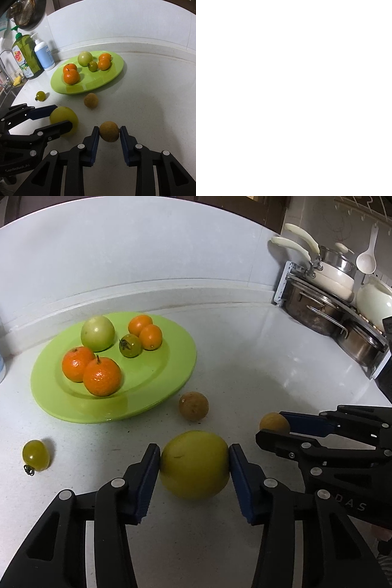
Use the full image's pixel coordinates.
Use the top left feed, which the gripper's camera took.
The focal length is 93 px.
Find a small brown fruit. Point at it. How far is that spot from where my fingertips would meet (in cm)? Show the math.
Where the fingertips would meet: at (110, 129), depth: about 12.9 cm
Small brown fruit: at (109, 131), depth: about 10.7 cm
Ahead = object depth - fingertip depth = 10.7 - 12.9 = -2.2 cm
Right of the fingertips: about -0.1 cm
Down from the fingertips: about -0.3 cm
Distance = sqrt(ahead^2 + right^2 + down^2) = sqrt((-2.2)^2 + (-0.1)^2 + (-0.3)^2) = 2.2 cm
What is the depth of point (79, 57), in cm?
25.2
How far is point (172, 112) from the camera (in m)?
0.152
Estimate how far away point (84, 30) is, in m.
0.271
